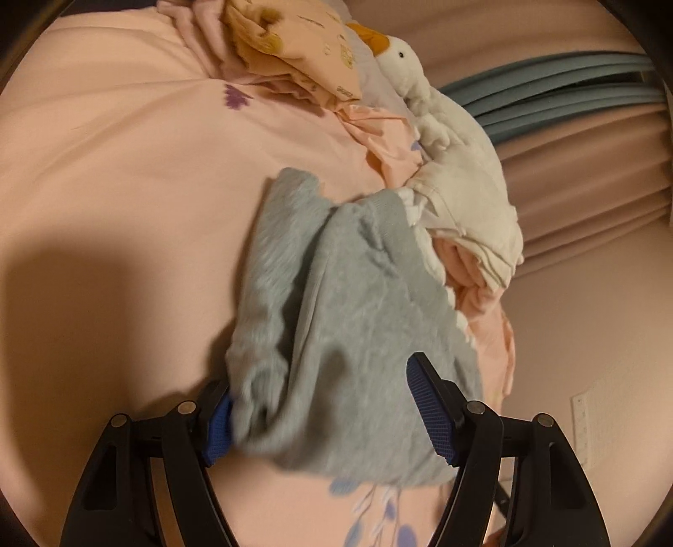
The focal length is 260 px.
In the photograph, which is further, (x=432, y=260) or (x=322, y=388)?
(x=432, y=260)

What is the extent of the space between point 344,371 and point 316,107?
0.934ft

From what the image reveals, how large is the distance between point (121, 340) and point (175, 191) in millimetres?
68

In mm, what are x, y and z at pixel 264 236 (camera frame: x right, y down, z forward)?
(-35, -26, 122)

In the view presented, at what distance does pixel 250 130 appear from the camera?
142mm

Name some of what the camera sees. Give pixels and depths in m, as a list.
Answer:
- garment (358,337): 0.154 m

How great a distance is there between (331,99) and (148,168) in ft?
0.698

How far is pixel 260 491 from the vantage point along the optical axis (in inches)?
3.40

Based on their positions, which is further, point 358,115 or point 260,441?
point 358,115

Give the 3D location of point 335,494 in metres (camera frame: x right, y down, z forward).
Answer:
(0.000, 0.116, 0.113)

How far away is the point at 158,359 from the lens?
76 mm

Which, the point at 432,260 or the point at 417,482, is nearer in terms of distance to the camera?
the point at 417,482

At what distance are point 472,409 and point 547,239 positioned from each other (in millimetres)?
1693

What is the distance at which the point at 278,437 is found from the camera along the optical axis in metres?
0.089

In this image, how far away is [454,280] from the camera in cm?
43.7

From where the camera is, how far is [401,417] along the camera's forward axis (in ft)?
0.525

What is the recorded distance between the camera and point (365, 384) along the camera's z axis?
14.3 cm

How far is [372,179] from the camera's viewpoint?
30.9 centimetres
